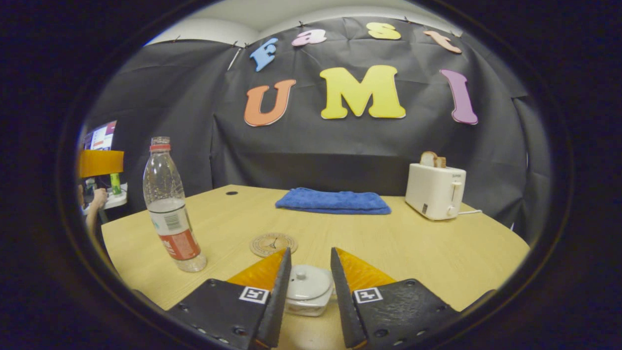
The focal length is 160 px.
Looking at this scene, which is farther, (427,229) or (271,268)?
(427,229)

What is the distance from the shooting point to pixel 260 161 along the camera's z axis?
78.2 cm

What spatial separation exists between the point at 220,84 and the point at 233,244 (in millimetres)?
1221

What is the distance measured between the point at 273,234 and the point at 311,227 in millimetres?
100

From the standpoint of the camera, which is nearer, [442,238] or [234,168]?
[442,238]

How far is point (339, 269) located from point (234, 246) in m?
0.248

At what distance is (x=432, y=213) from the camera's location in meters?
0.336

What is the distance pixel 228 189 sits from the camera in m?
0.751

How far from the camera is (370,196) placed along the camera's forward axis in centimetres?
54.5

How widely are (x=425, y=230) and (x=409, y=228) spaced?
0.151 ft

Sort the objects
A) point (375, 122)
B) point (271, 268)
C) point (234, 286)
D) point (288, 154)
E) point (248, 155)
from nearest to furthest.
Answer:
point (234, 286)
point (271, 268)
point (375, 122)
point (288, 154)
point (248, 155)

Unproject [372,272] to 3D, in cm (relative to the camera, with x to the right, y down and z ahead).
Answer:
(4.4, 7.8, 8.7)

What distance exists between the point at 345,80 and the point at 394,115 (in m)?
0.292

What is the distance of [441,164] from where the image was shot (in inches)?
14.78

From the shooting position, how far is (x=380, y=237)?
30.5 centimetres

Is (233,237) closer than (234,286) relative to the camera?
No

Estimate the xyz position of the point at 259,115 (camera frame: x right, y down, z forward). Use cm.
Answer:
(-27.8, -36.7, 78.5)

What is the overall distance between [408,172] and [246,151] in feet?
2.604

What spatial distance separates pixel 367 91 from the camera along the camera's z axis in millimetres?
574

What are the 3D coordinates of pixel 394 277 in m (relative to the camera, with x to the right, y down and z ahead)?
(0.126, 0.175, 0.169)

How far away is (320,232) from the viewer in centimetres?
34.5

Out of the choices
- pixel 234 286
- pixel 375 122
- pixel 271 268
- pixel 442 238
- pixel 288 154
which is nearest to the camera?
pixel 234 286

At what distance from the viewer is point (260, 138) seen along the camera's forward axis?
77.5 centimetres
